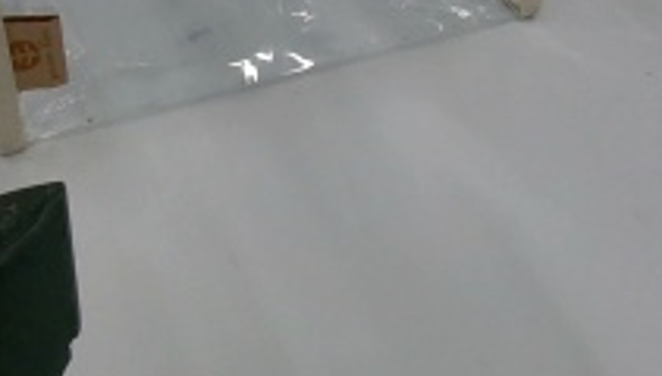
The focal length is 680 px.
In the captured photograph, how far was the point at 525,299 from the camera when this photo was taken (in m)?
0.243

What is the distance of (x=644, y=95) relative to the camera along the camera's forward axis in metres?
0.311

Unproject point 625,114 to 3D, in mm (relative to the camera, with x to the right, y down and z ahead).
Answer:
(131, -33, 302)

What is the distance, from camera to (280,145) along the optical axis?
27.0cm

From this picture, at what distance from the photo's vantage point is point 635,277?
254mm

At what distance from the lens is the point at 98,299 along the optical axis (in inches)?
8.85

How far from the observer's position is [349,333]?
22.8 cm

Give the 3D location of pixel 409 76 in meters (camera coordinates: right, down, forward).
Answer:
(0.035, -0.049, 0.301)

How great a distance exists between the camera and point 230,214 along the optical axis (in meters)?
0.249

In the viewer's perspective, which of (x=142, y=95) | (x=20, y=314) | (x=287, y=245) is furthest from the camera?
(x=142, y=95)

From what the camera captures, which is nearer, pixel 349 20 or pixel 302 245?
pixel 302 245

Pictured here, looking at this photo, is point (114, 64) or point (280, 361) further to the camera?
point (114, 64)

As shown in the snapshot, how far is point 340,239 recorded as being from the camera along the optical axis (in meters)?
0.249

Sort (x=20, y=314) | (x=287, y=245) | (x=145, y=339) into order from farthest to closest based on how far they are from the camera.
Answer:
1. (x=287, y=245)
2. (x=145, y=339)
3. (x=20, y=314)

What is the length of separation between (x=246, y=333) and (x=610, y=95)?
19.7 centimetres

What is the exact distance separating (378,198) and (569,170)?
82mm

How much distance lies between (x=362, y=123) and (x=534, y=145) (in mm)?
73

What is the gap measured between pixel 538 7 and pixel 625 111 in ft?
0.220

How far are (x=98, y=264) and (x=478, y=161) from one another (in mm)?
150

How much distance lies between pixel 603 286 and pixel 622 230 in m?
0.028

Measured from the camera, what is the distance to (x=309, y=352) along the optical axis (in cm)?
22.3

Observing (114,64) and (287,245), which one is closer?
(287,245)

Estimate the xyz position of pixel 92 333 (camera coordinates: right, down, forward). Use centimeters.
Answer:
(-7.6, 4.7, 21.8)
